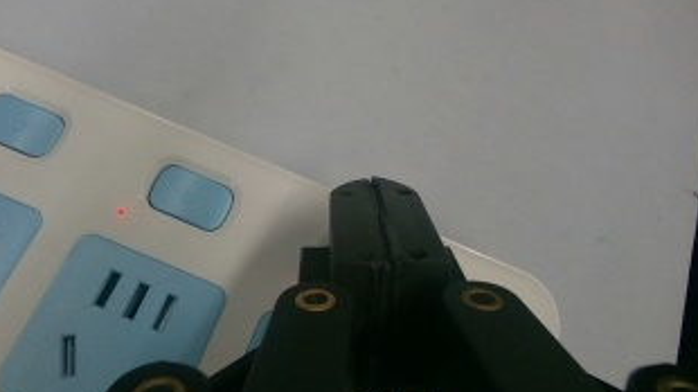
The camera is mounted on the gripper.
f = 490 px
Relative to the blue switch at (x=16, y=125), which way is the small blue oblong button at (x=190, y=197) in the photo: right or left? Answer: Right.
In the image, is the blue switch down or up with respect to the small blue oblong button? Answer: Up.
